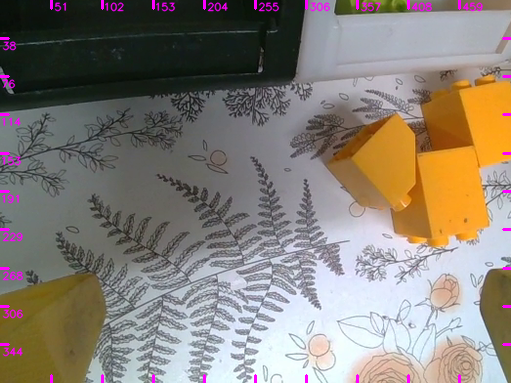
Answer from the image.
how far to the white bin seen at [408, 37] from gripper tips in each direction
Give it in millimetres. 51 millimetres right, then 44 millimetres up, then 98 millimetres forward.
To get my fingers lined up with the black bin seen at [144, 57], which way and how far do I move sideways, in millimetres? 53 millimetres left.
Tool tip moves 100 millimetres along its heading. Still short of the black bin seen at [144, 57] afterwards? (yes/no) No.
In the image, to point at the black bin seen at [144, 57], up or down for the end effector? Up.
